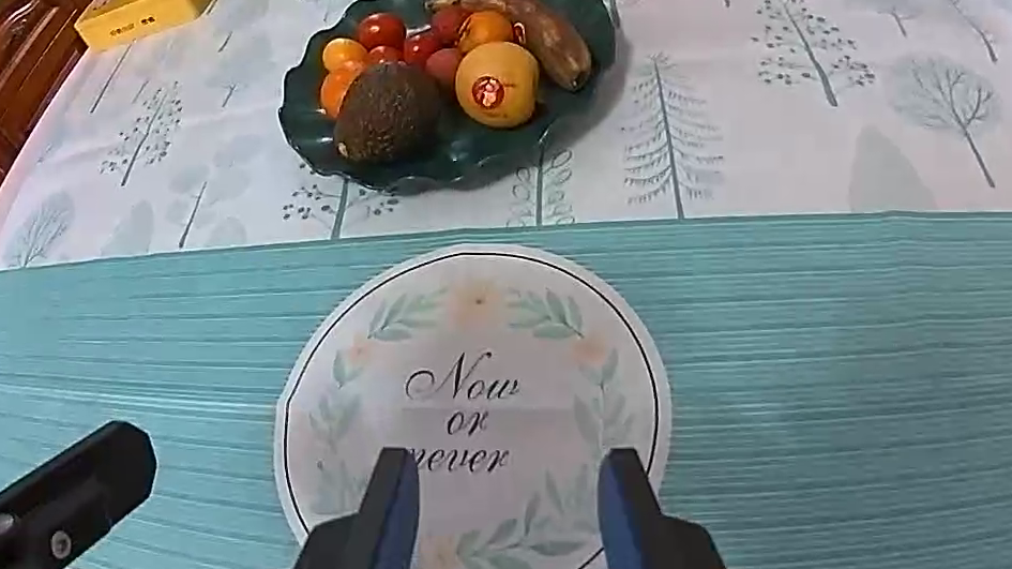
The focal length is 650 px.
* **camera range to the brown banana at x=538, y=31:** 16.2 inches.
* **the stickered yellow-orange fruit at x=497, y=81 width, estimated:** 2.0 inches.
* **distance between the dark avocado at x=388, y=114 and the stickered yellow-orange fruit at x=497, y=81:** 2.7 inches.
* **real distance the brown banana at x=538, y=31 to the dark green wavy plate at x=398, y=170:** 5.2 inches.
